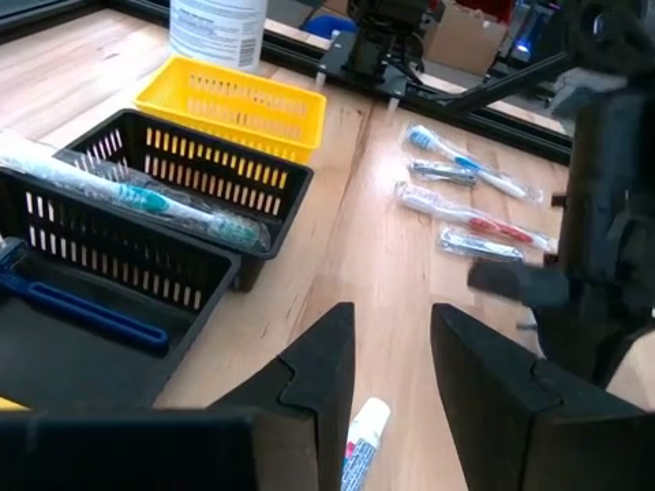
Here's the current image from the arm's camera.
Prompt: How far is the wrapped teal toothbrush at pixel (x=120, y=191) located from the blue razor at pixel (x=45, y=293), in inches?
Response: Roughly 2.9in.

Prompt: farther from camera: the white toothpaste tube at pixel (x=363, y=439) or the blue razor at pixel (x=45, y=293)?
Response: My answer is the blue razor.

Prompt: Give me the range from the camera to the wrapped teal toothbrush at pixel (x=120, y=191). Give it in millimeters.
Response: 291mm.

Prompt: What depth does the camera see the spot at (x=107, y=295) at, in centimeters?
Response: The spot at (x=107, y=295) sits about 28.2cm away.

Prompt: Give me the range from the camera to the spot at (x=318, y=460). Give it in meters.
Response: 0.062m.

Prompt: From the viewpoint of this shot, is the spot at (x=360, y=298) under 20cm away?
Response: no

